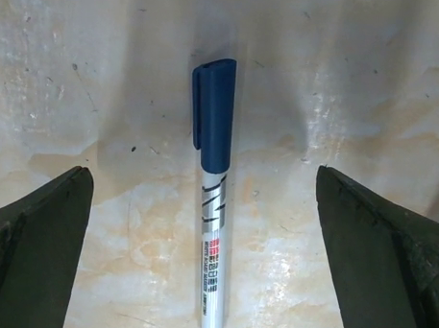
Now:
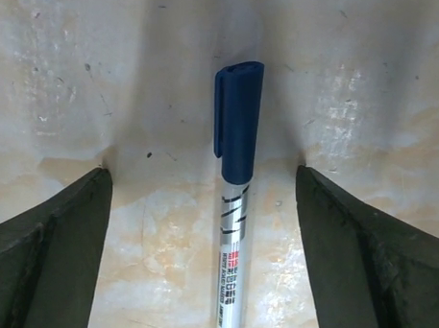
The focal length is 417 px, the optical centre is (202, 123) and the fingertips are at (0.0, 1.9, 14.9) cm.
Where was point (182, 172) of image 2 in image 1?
[164, 165]
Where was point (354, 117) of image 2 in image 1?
[321, 109]
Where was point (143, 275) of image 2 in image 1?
[130, 268]
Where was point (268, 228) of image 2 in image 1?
[247, 218]
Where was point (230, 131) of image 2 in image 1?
[207, 124]
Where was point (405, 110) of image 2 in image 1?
[367, 102]
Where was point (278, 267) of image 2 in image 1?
[257, 255]
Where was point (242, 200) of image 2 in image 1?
[220, 190]
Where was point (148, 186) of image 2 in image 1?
[133, 179]
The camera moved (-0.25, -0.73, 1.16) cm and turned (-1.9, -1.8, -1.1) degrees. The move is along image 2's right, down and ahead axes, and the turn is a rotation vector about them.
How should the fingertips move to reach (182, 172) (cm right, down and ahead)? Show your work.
Same point in image 1: (164, 165)
Lens distortion: small
With the camera's turn undone = (164, 165) rotated by (1.9, 1.8, 1.1) degrees = (177, 150)
Shift in y = 150 - 172 = -22 px
Pixels from centre = 150 - 123 = 27 px
Depth = (focal length * move down - pixels from centre * move ahead) / shift = (417 * (-0.73) - 27 * 1.16) / (-22) = (-304.41 - 31.32) / (-22) = -335.73 / (-22) = 15.3 cm
Right of the camera = (x - centre x) * depth / focal length = (182 - 202) * 15.3 / 417 = -0.7 cm
Down from the camera = (y - centre y) * depth / focal length = (172 - 123) * 15.3 / 417 = 1.8 cm
Offset = (right, down, depth) - fingertips = (-0.7, 1.8, 15.3) - (0.0, 1.9, 14.9) = (-0.7, -0.1, 0.4) cm
Would the fingertips close on that exact spot? yes
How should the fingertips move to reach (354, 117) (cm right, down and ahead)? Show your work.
Same point in image 1: (321, 109)
Lens distortion: small
With the camera's turn undone = (321, 109) rotated by (1.9, 1.8, 1.1) degrees = (336, 97)
Shift in y = 97 - 117 = -20 px
Pixels from centre = 97 - 123 = -26 px
Depth = (focal length * move down - pixels from centre * move ahead) / shift = (417 * (-0.73) - (-26) * 1.16) / (-20) = (-304.41 - (-30.16)) / (-20) = -274.25 / (-20) = 13.7 cm
Right of the camera = (x - centre x) * depth / focal length = (354 - 202) * 13.7 / 417 = 5.0 cm
Down from the camera = (y - centre y) * depth / focal length = (117 - 123) * 13.7 / 417 = -0.2 cm
Offset = (right, down, depth) - fingertips = (5.0, -0.2, 13.7) - (0.0, 1.9, 14.9) = (5.0, -2.1, -1.2) cm
Would the fingertips close on that exact spot? no
